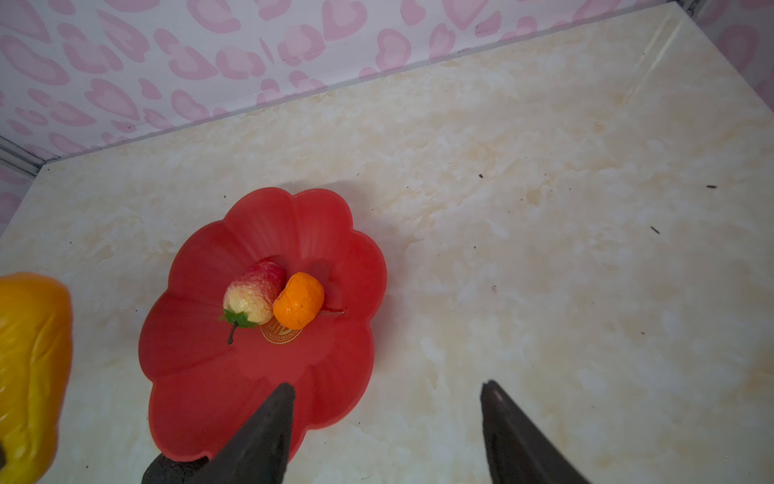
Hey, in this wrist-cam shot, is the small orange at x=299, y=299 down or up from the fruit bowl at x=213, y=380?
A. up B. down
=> A. up
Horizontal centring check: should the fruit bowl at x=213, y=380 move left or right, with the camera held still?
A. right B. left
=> A. right
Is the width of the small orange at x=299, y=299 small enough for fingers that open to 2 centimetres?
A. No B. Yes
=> A. No
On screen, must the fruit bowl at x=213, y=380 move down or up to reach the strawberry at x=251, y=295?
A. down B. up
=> B. up
